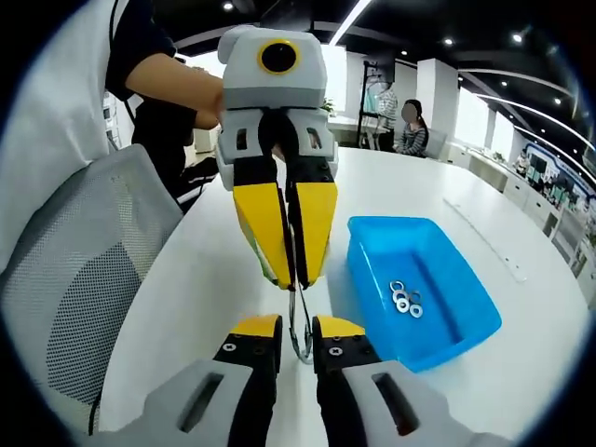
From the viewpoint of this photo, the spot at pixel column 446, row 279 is 170 millimetres away.
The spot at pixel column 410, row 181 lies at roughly 471 millimetres from the camera.
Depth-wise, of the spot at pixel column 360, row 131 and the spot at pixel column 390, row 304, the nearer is the spot at pixel column 390, row 304.
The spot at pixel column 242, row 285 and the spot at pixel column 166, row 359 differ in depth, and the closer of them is the spot at pixel column 166, row 359.
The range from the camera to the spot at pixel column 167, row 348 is 121 millimetres.
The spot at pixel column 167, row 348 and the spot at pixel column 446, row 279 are 292 millimetres apart.
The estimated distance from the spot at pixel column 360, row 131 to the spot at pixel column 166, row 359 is 2205 millimetres.
